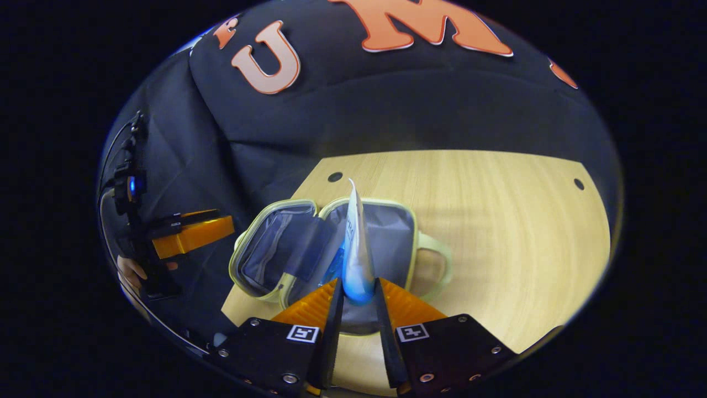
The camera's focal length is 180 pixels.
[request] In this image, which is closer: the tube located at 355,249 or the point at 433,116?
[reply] tube located at 355,249
